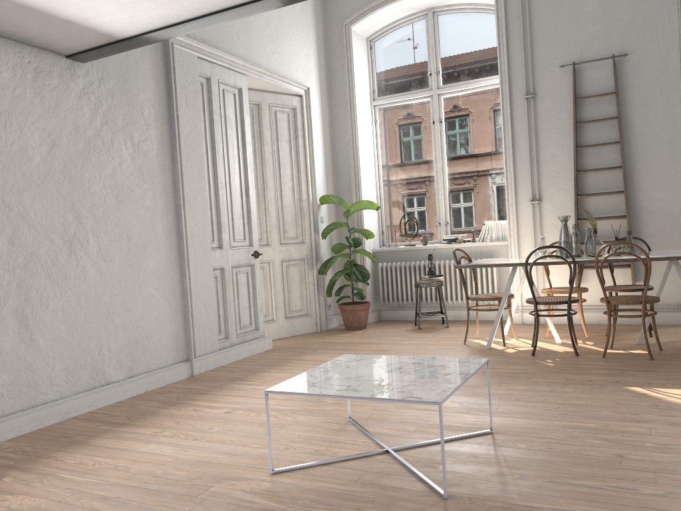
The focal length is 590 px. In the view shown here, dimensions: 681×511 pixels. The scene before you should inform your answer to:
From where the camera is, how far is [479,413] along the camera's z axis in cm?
346

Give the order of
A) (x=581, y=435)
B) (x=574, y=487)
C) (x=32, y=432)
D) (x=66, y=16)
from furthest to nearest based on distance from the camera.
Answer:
1. (x=32, y=432)
2. (x=66, y=16)
3. (x=581, y=435)
4. (x=574, y=487)

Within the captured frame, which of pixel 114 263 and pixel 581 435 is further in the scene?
pixel 114 263

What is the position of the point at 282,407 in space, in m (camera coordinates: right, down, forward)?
(-0.38, 0.96, 3.87)

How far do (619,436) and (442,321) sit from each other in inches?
164

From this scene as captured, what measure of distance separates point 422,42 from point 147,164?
171 inches

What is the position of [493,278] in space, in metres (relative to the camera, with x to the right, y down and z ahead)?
(1.83, 0.21, 7.08)

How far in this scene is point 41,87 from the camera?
3900mm

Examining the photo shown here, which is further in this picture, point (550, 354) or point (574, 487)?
point (550, 354)

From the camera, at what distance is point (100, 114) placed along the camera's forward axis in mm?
4319

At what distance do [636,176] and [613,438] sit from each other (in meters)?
3.99

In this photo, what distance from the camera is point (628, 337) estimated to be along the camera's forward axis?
5.49m

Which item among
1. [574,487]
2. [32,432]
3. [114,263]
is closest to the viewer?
[574,487]

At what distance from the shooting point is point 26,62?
12.5ft

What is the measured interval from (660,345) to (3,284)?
4852mm

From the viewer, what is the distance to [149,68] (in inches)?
188

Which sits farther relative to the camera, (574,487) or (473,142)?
(473,142)

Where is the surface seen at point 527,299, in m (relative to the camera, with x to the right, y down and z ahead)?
(1.63, 0.34, 5.15)

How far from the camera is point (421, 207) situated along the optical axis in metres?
7.67

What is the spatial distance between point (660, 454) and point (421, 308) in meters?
4.82

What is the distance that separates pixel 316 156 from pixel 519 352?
11.4 feet

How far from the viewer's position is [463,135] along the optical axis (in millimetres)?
7371

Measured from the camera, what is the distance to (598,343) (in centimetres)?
527
